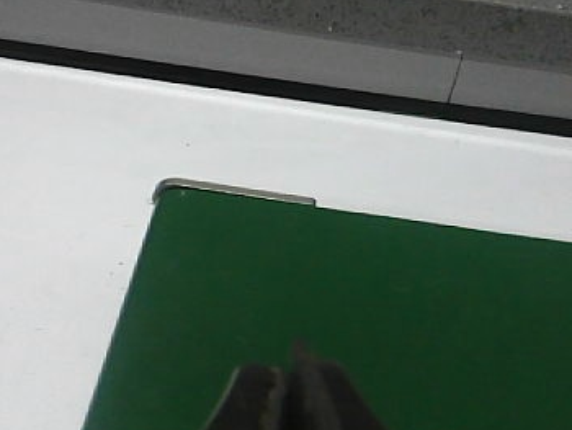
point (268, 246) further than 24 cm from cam yes
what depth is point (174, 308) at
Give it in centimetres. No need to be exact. In camera coordinates, point (174, 308) has a depth of 35 cm.
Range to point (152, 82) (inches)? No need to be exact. Relative to the camera, point (152, 82) sits at a depth of 22 in.
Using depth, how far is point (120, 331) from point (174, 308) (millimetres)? Measured point to point, point (120, 331) and point (174, 308) are 25 mm apart.
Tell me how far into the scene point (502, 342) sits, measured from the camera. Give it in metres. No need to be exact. The distance between the lens and point (502, 342) is 0.35 m.
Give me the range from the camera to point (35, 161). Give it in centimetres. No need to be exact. The camera is separated from point (35, 161) by 50 cm.
